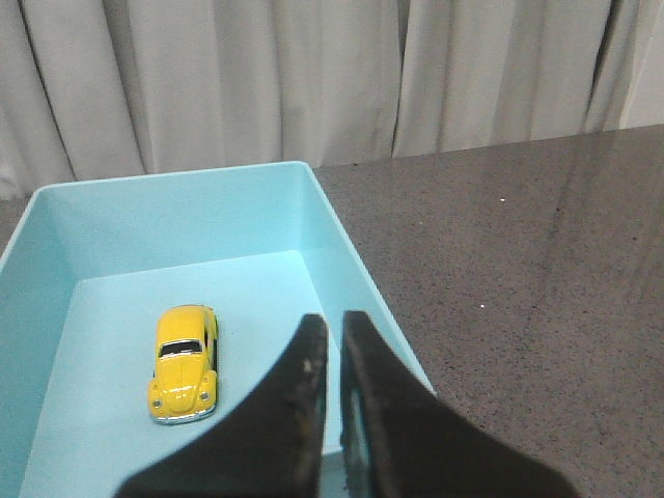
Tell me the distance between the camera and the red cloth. not in view
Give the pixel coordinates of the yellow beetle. x=186, y=364
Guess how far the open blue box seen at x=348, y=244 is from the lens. 37.2 centimeters
